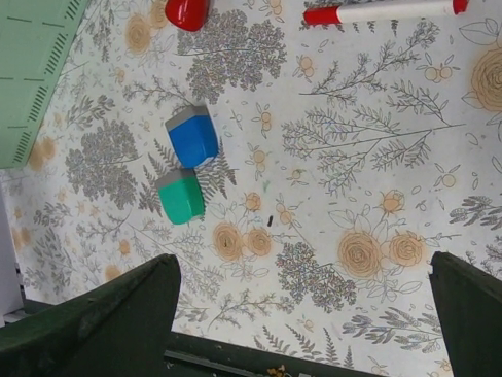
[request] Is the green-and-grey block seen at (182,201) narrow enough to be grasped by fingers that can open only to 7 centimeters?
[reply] yes
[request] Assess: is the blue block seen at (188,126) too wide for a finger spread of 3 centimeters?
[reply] yes
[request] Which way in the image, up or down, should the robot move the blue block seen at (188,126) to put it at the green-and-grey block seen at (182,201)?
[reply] down
